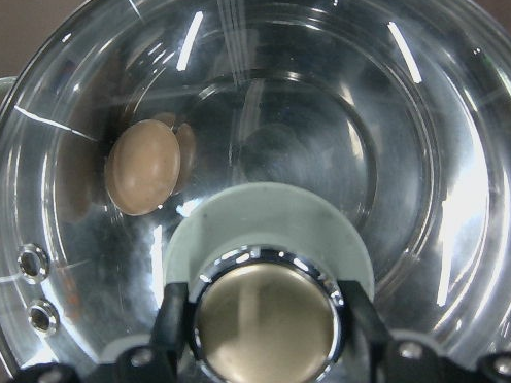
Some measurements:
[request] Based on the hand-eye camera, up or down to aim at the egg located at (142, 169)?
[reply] Needs to go up.
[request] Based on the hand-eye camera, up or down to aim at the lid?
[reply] Needs to go up.
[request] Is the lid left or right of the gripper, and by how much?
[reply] Looks like 4.3 cm right.
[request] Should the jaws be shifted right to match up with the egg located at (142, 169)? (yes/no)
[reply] no
